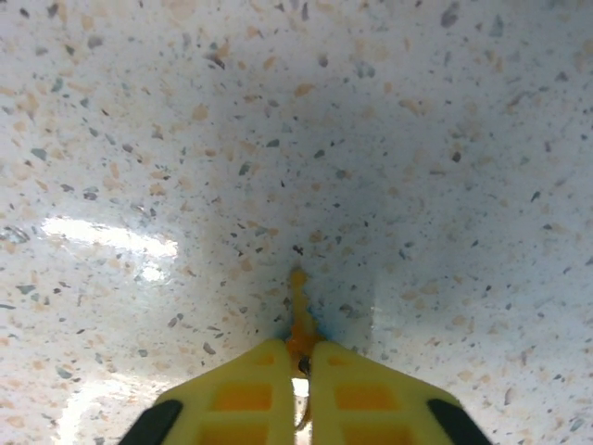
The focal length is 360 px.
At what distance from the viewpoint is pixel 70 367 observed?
0.308 ft

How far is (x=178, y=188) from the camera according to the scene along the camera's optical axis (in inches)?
3.11

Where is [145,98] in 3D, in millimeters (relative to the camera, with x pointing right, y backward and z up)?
(-31, -72, 26)

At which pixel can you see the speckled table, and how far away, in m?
(435, 139), 0.078 m

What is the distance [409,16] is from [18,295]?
107 millimetres

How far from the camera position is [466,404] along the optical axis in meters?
0.104

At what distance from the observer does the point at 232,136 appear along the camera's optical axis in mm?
76

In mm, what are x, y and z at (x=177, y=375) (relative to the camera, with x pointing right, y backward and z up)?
(-32, -96, -40)

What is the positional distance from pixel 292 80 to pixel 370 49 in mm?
16

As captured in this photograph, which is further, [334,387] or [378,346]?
[378,346]

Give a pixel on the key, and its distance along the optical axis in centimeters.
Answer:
(297, 310), 9.1 centimeters

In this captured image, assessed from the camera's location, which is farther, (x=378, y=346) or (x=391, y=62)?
(x=378, y=346)

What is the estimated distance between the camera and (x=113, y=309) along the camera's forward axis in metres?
0.089

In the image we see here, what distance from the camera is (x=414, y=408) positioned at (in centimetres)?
6.1

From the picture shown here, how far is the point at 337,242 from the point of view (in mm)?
85

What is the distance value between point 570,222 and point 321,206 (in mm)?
60

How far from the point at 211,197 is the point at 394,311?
0.175ft

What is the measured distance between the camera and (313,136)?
76mm
